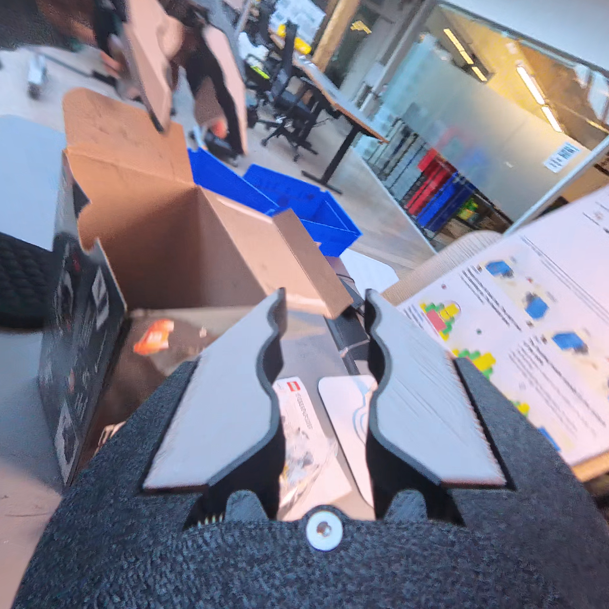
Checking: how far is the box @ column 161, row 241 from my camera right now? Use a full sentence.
The box @ column 161, row 241 lies at roughly 11.9 inches from the camera.
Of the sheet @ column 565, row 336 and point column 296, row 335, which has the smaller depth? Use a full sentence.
Of the sheet @ column 565, row 336 and point column 296, row 335, the lower depth value goes to the sheet @ column 565, row 336.
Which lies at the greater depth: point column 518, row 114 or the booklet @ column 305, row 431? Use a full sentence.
Between point column 518, row 114 and the booklet @ column 305, row 431, the object deeper in the scene is point column 518, row 114.
